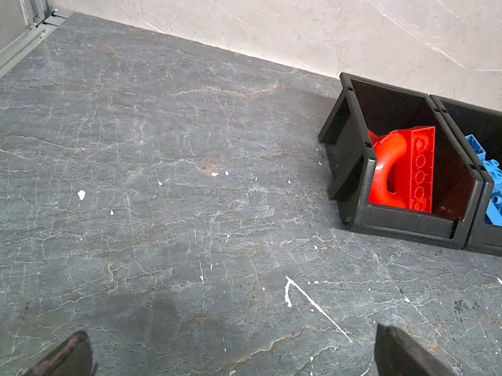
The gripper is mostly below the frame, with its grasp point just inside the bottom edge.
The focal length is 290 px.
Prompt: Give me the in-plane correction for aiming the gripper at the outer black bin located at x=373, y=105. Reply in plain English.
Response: Move the gripper 178 millimetres to the right and 5 millimetres up.

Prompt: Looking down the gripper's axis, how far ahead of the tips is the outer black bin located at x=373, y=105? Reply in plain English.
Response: About 315 millimetres.

